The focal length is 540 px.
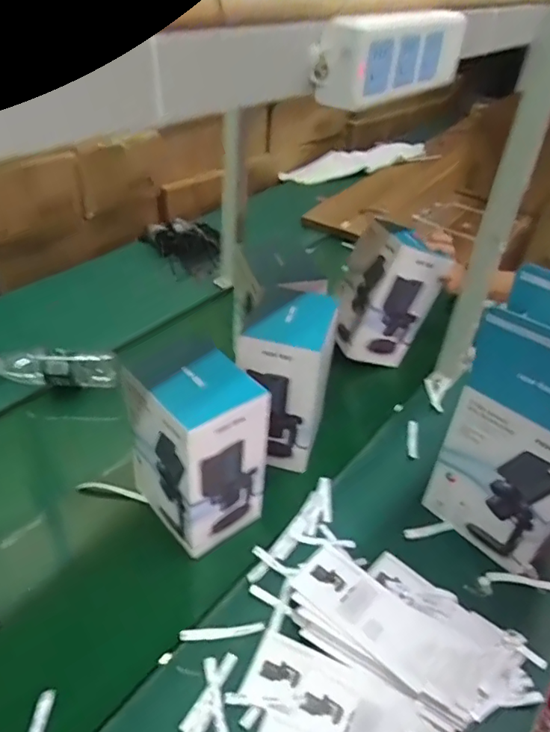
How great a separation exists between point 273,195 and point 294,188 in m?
0.081

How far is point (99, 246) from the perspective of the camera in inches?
53.89

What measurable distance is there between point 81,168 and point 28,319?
0.367 m

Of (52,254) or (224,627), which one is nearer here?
(224,627)

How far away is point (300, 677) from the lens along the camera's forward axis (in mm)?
585

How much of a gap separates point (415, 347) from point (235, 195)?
494 millimetres

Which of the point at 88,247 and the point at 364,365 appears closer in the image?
the point at 364,365

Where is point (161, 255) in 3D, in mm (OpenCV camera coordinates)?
(-292, -284, 1380)

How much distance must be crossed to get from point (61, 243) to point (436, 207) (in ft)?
3.344

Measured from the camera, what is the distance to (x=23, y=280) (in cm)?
129.5

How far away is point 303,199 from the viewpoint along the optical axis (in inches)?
72.31

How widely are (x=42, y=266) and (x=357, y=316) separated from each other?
78.6cm

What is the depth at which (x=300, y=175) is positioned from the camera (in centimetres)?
191.4

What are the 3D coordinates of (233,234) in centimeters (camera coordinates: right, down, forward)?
(-9.1, -28.9, 118.6)

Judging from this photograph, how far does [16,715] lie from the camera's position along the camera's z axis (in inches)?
24.33

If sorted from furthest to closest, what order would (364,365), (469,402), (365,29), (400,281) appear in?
(364,365)
(400,281)
(469,402)
(365,29)

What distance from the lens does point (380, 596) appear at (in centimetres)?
64.1

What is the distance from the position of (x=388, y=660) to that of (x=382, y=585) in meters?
0.099

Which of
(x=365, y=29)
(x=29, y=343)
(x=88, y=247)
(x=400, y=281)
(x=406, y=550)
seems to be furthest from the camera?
(x=88, y=247)

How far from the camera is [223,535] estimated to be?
2.378 feet

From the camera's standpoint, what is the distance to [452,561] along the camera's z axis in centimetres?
71.2

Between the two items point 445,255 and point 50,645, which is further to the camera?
point 445,255

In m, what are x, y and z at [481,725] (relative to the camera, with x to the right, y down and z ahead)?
(0.220, 0.383, 0.570)
